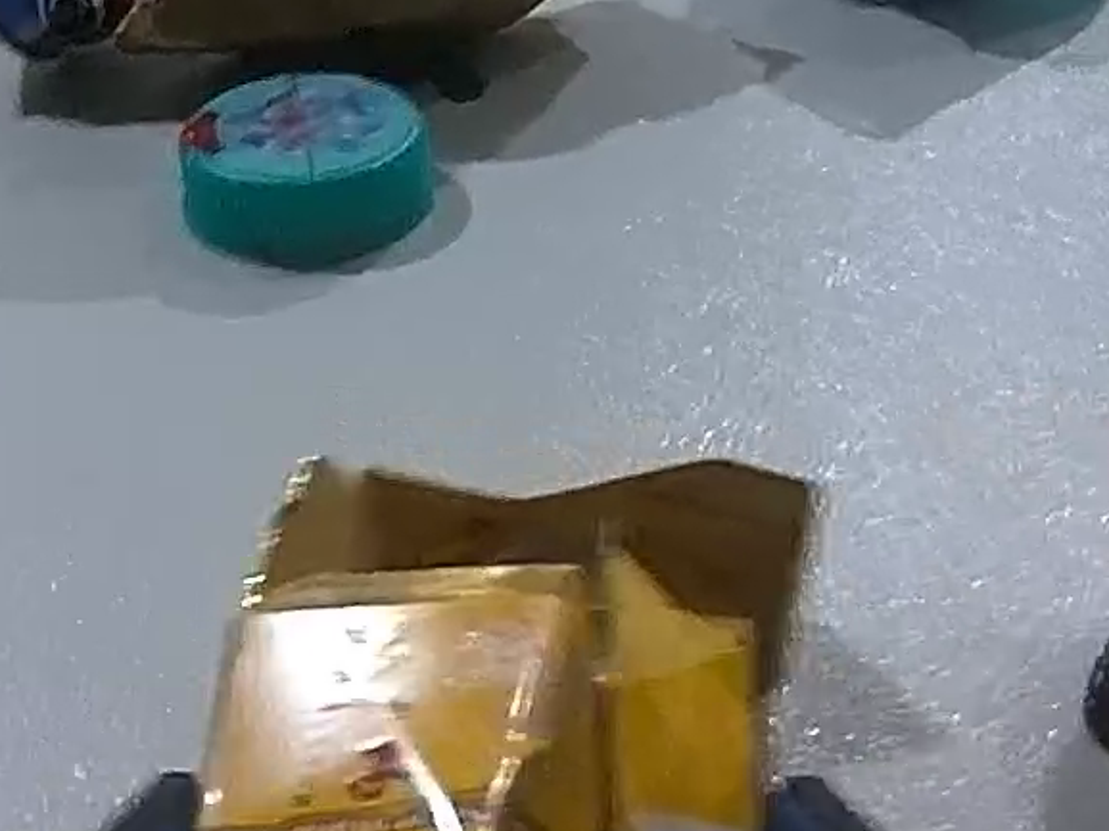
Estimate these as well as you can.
Determine the vector, in meters, from the camera's origin to the teal round lid, with components along x forward, y left, z up. (0.255, 0.035, 0.056)
